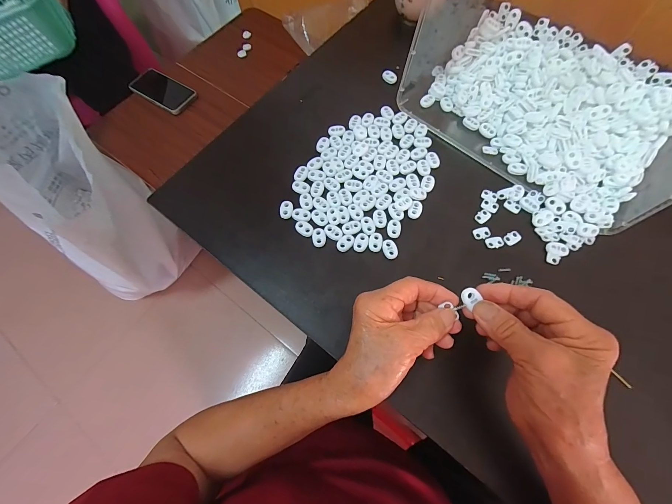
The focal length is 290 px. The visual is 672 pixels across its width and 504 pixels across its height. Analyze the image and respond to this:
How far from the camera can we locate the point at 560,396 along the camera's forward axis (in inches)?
7.16

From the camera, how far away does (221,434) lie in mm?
264

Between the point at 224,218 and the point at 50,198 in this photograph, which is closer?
the point at 224,218

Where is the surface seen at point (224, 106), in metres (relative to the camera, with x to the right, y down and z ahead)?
(-0.276, -0.358, 0.716)

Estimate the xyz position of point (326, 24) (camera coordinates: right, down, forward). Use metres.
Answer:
(-0.017, -0.417, 0.531)

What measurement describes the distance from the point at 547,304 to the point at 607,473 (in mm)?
103

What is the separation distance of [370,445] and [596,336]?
0.324 m

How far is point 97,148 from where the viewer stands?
64.1cm

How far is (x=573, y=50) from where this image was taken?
0.342 meters

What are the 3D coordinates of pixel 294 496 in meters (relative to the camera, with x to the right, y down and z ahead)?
(-0.036, 0.214, 0.254)

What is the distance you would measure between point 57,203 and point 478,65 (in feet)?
3.793

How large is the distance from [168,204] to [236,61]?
604 mm

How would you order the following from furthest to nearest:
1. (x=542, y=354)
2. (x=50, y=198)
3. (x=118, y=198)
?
(x=50, y=198) > (x=118, y=198) > (x=542, y=354)

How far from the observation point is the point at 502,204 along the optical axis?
343mm

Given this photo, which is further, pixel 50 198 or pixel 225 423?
pixel 50 198

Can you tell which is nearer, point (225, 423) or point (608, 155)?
point (225, 423)

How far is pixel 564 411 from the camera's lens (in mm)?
179

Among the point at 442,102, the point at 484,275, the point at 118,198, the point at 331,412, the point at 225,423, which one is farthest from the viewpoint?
the point at 118,198

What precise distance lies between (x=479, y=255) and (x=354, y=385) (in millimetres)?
206

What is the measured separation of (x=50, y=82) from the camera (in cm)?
63.7

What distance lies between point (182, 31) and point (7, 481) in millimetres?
1827

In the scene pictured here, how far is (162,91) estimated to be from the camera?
1.119 m

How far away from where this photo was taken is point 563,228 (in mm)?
325
